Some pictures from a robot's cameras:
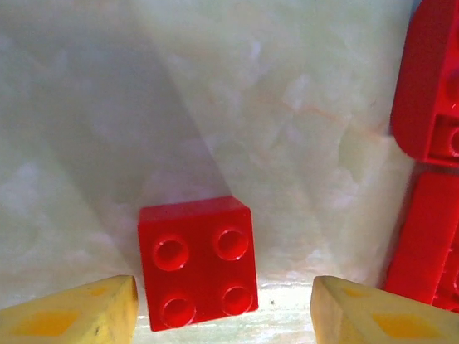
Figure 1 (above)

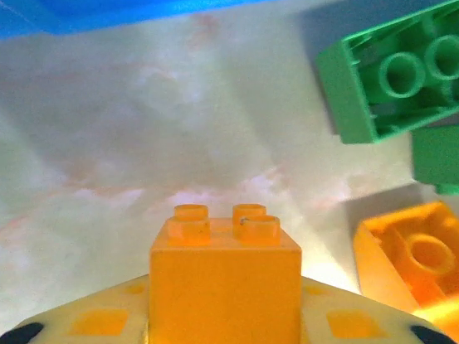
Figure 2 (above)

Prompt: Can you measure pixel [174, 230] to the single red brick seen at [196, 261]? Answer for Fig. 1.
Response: 0.4 inches

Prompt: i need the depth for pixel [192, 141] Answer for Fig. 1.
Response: 4.1 inches

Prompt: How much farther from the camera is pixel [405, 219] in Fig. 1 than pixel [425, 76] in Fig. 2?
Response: 1.1 inches

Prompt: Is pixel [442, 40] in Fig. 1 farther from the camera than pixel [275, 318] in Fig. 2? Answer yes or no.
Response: Yes

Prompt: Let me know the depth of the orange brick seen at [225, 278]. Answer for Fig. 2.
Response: 2.7 inches

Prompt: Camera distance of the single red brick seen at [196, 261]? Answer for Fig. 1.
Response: 3.5 inches

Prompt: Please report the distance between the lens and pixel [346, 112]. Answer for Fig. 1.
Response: 4.6 inches

